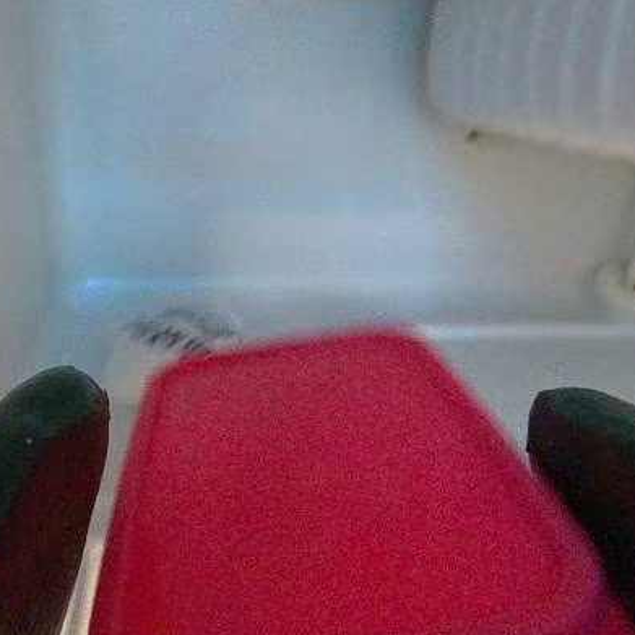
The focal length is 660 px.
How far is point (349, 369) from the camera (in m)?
0.113
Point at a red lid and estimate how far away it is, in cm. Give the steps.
Location: (336, 551)
Edges: (103, 569), (557, 500)
Size in pixels = √((557 - 103)² + (569 - 500)²) = 459 px
Physical size ≈ 5.8 cm
Depth = focal length × physical size / size in pixels = 660 × 5.8 / 459 = 8.3 cm
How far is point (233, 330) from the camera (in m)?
0.272
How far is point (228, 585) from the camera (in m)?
0.077
